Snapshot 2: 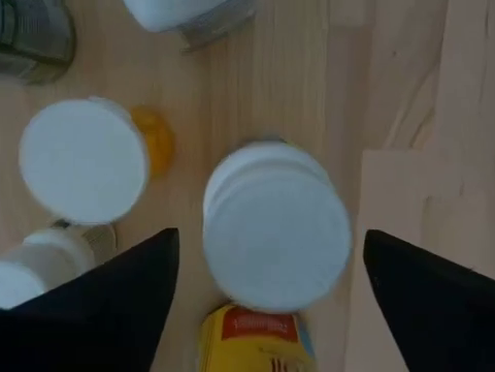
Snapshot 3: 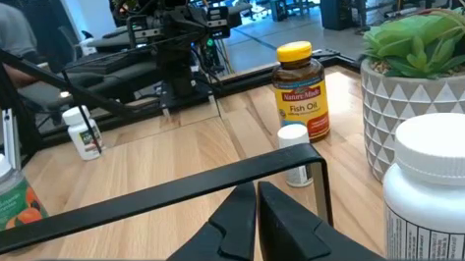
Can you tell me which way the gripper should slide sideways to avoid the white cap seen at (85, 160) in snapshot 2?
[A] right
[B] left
[A] right
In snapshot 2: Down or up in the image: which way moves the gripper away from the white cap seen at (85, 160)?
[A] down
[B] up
[A] down
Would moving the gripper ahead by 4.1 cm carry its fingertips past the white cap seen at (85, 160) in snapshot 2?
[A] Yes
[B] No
[A] Yes
